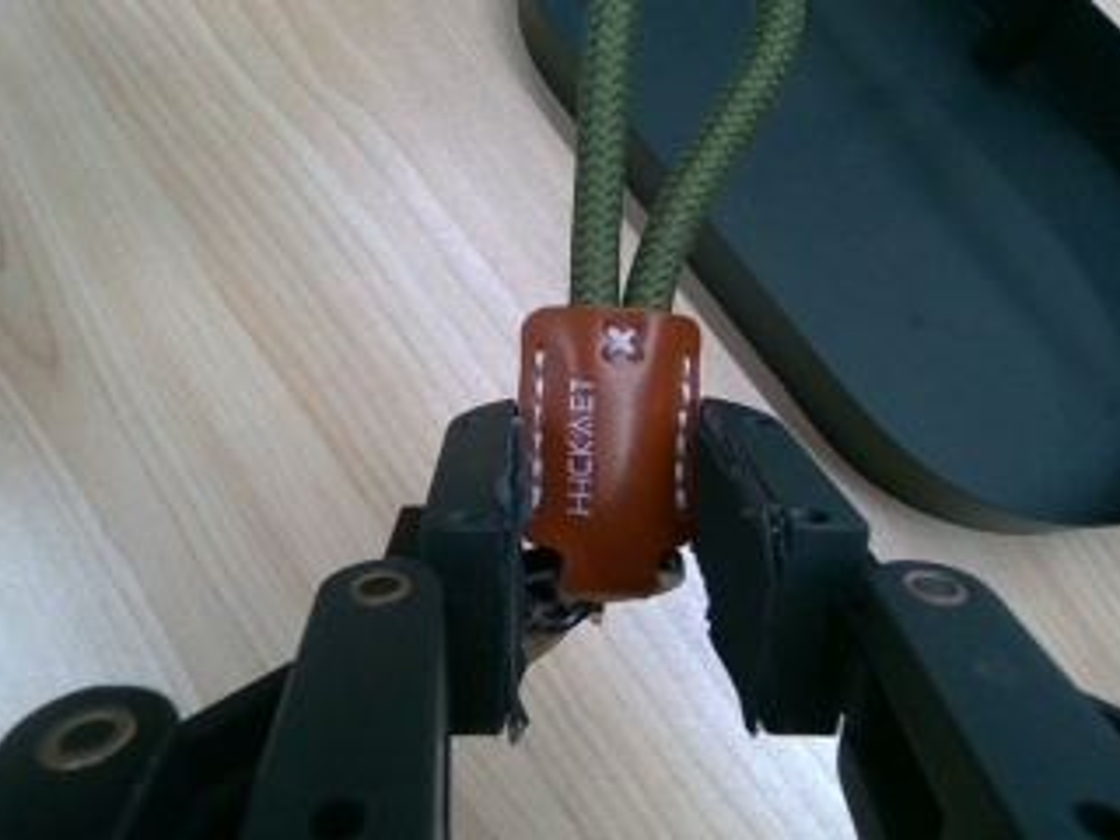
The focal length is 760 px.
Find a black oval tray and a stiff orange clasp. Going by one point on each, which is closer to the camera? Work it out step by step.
Black oval tray: pixel (992, 257), depth ≈ 25.3 cm
Stiff orange clasp: pixel (610, 358), depth ≈ 9.6 cm
Comparison: 9.6 < 25.3
Closer to the camera: stiff orange clasp
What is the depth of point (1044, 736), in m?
0.054
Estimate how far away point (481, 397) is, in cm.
23.5
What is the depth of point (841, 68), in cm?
27.0
